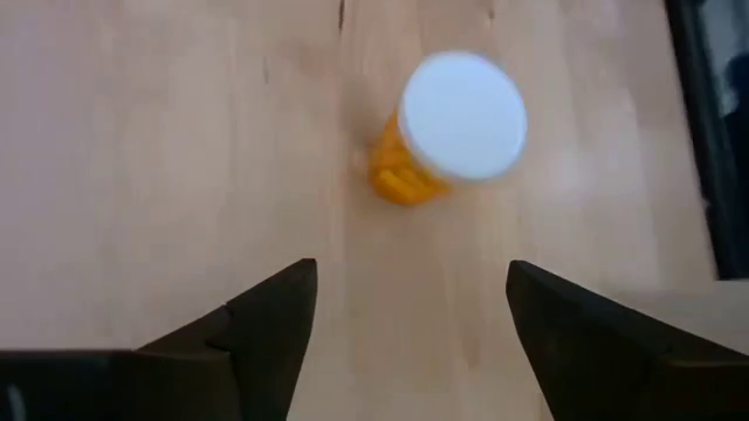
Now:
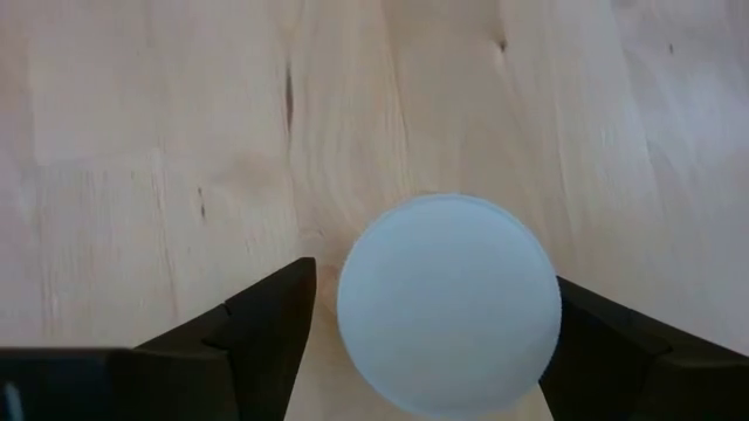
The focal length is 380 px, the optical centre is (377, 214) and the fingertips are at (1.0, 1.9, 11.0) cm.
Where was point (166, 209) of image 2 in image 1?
[236, 68]
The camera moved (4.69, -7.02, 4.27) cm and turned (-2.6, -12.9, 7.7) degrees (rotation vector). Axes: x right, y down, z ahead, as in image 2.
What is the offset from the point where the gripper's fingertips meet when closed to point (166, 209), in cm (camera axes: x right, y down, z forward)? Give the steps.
Match in image 1: (236, 68)
Lens distortion: small
Without the rotation = (236, 68) rotated by (2.6, 12.9, -7.7) degrees = (307, 71)
Shift in x = 307 - 166 = 141 px
Pixels from centre = 307 - 377 = -70 px
Depth = (focal length * move right - pixels from centre * move ahead) / shift = (380 * 4.69 - (-70) * 4.27) / 141 = (1782.2 - (-298.9)) / 141 = 2081.1 / 141 = 14.8 cm
Right of the camera = (x - centre x) * depth / focal length = (166 - 377) * 14.8 / 380 = -8.2 cm
Down from the camera = (y - centre y) * depth / focal length = (209 - 214) * 14.8 / 380 = -0.2 cm
From the fingertips = (right, down, depth) - fingertips = (-8.2, -0.2, 14.8) - (1.0, 1.9, 11.0) = (-9.2, -2.1, 3.8) cm
Between the fingers? no
